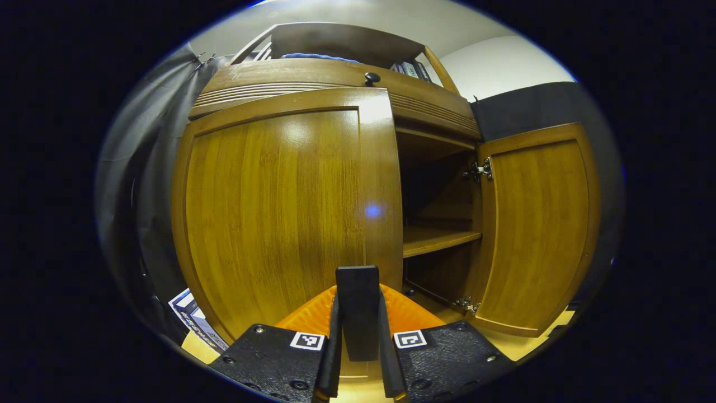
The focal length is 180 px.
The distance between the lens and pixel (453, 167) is 15.5in.
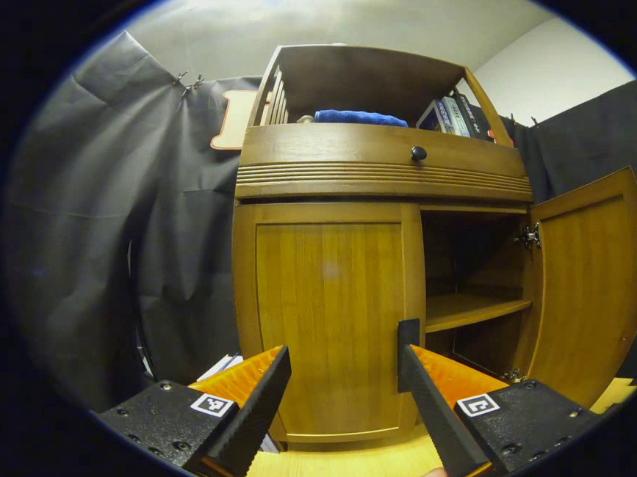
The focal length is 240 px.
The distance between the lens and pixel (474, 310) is 13.8in.
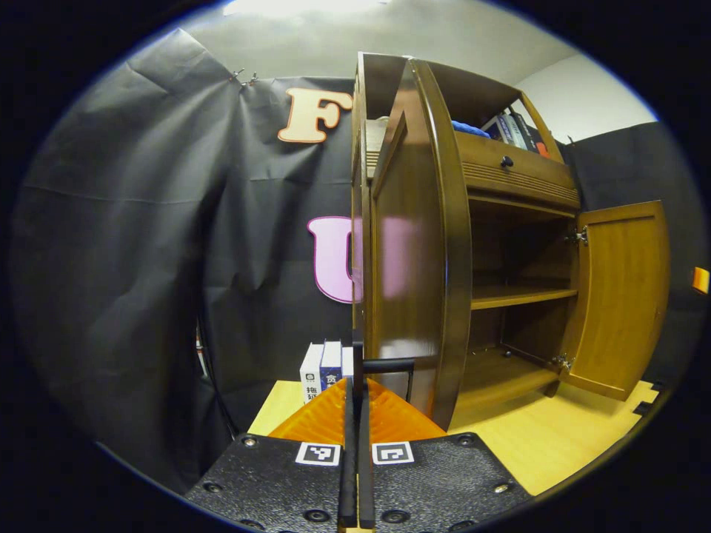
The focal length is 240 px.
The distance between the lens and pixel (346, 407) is 3.7in.
